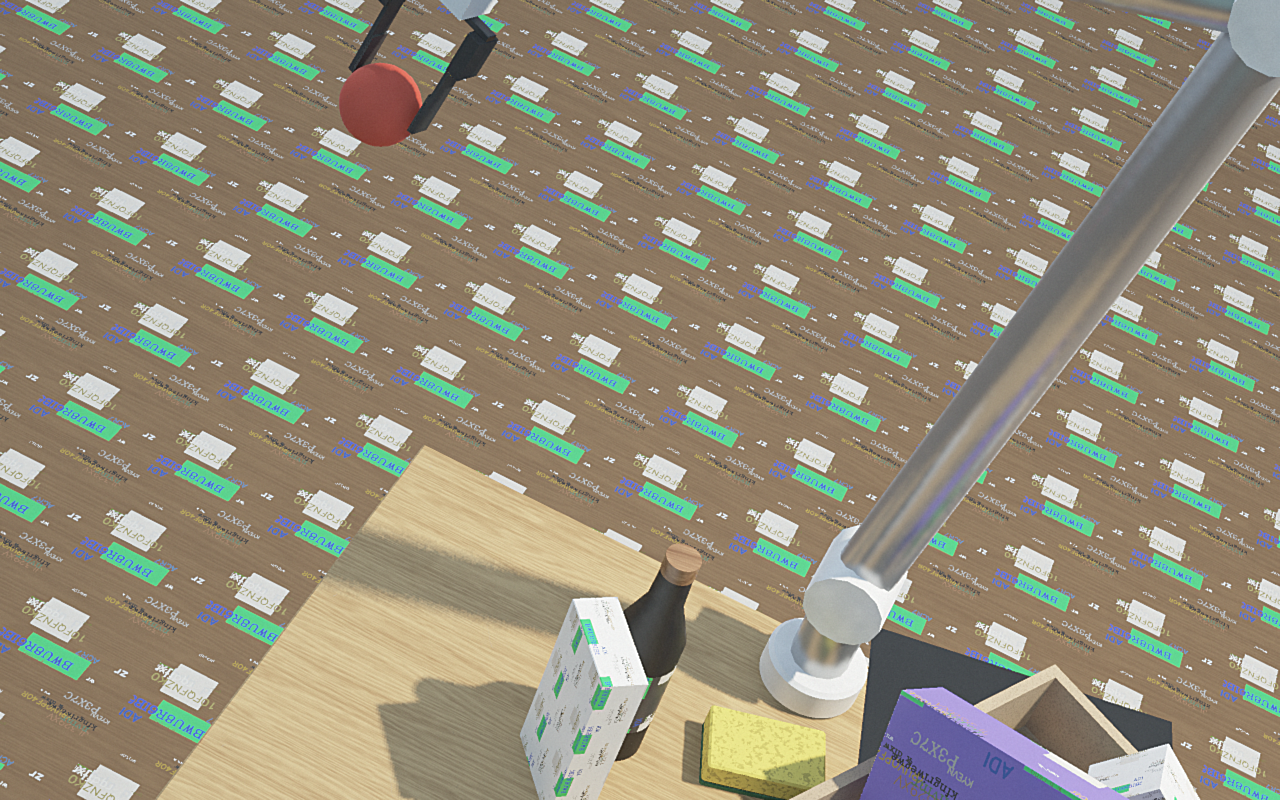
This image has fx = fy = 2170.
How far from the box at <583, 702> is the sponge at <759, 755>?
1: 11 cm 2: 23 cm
2: 23 cm
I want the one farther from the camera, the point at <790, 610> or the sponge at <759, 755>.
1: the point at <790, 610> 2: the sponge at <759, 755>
1: the point at <790, 610>
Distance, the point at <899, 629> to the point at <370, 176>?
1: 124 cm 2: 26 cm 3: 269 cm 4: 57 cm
1: 124 cm
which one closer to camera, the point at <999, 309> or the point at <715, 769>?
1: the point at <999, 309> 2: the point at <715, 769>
2: the point at <715, 769>
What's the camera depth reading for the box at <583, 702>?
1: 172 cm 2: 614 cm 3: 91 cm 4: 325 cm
1: 172 cm
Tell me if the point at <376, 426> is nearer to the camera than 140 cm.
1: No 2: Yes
1: No
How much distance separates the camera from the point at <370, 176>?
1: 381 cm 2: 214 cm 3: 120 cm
1: 381 cm
